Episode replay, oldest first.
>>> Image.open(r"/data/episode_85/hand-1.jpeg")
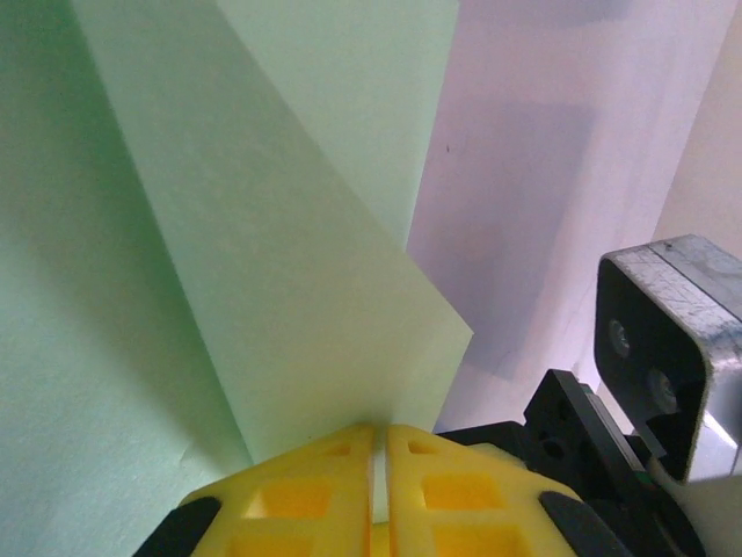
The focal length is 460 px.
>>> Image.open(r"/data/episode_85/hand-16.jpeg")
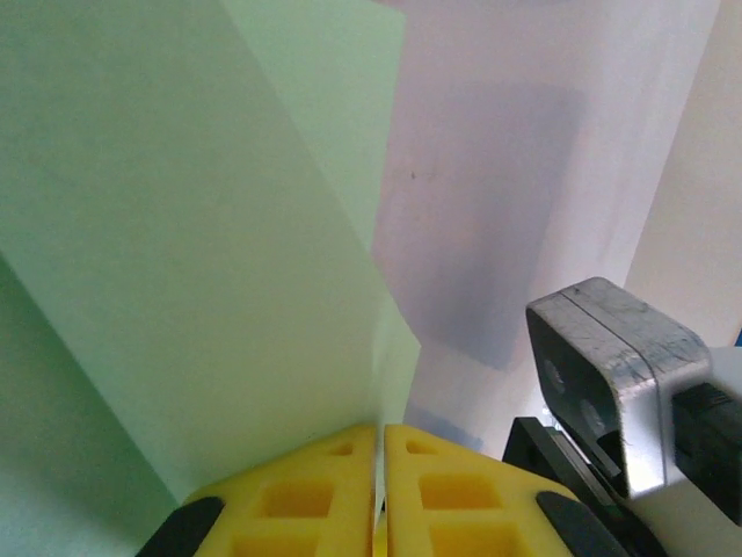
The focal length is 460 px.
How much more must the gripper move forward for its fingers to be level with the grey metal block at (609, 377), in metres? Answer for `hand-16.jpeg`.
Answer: 0.011m
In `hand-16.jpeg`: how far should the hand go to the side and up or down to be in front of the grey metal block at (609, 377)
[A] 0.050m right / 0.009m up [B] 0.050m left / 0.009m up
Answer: [A]
